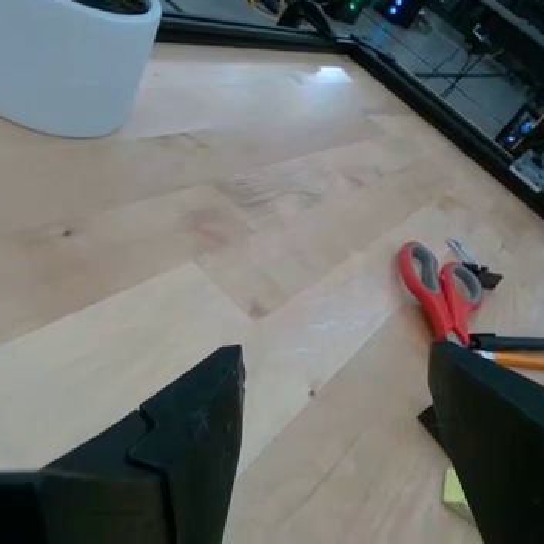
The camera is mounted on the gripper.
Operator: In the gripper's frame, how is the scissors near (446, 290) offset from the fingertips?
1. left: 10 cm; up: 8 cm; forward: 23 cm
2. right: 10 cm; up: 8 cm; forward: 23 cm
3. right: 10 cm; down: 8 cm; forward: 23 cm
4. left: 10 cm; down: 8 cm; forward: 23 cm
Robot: 3
